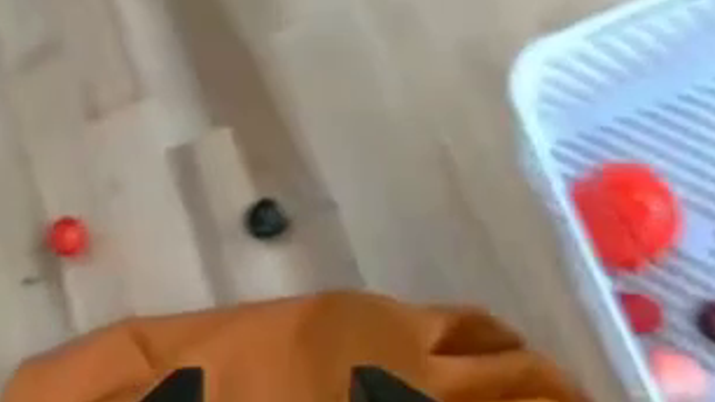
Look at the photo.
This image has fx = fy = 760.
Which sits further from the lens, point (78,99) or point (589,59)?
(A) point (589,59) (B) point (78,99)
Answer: (B) point (78,99)
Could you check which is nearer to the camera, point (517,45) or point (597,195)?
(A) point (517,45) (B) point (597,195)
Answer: (B) point (597,195)
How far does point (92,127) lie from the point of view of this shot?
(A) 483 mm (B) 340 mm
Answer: (A) 483 mm
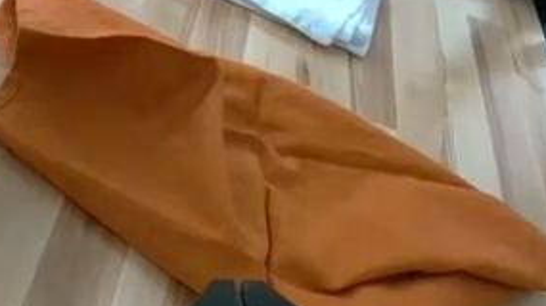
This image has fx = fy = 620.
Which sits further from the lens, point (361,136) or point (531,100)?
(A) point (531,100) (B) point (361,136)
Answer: (A) point (531,100)
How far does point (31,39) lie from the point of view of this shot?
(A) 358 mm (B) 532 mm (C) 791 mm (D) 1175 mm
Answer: (A) 358 mm
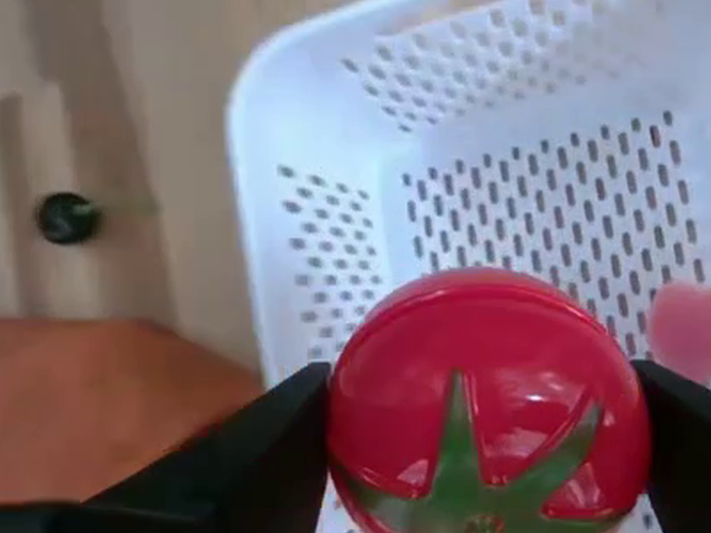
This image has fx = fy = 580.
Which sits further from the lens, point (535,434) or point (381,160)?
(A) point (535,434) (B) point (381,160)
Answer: (B) point (381,160)
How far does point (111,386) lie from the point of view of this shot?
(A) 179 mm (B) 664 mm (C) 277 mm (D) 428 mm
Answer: (C) 277 mm
